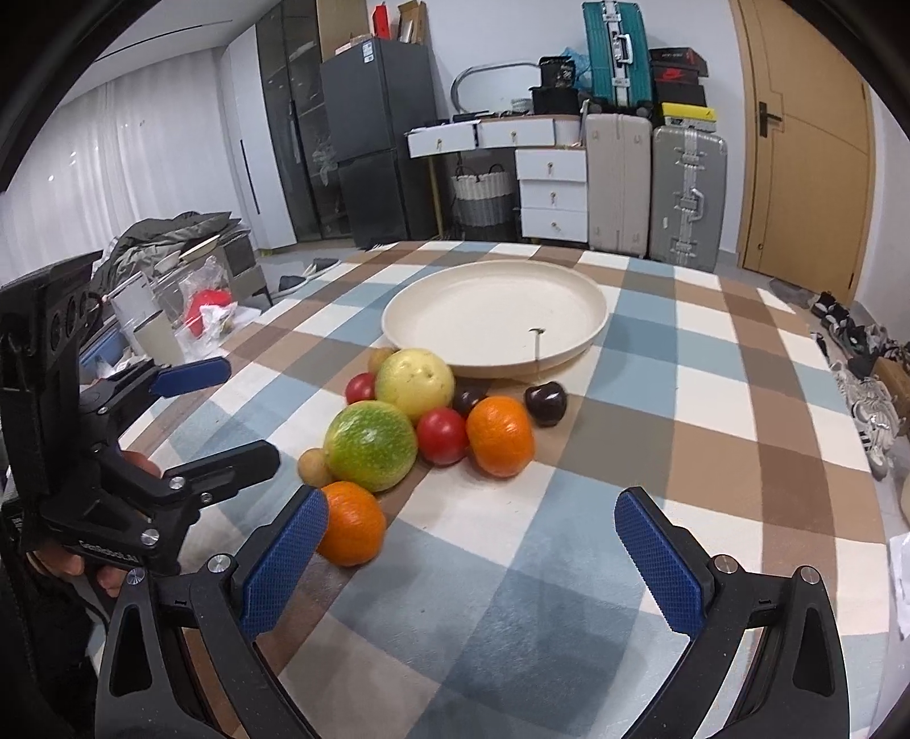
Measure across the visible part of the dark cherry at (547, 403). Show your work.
Physical size ≈ 2.8 cm
Edges: (542, 385), (553, 425)
Size in pixels = sqrt((553 - 542)^2 + (425 - 385)^2) = 41 px
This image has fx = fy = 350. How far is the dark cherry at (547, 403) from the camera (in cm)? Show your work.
Depth = focal length * physical size / size in pixels = 350 * 2.8 / 41 = 23.9 cm
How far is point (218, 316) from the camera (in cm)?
66.0
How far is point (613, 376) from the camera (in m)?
0.27
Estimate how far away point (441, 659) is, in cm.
12.9
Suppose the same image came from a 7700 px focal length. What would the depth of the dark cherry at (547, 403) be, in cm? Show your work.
Depth = focal length * physical size / size in pixels = 7700 * 2.8 / 41 = 525.9 cm
